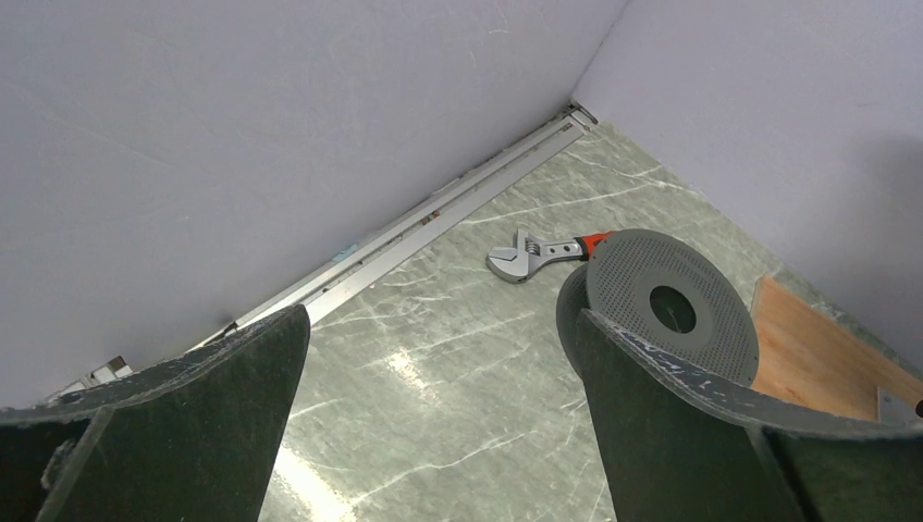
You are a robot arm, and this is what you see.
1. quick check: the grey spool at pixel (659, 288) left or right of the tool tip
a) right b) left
a
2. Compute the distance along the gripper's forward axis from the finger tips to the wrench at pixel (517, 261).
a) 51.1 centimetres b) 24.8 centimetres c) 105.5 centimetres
b
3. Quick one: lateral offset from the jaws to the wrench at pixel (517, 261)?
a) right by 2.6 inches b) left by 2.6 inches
a
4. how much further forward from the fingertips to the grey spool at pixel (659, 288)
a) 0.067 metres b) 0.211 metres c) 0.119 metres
b
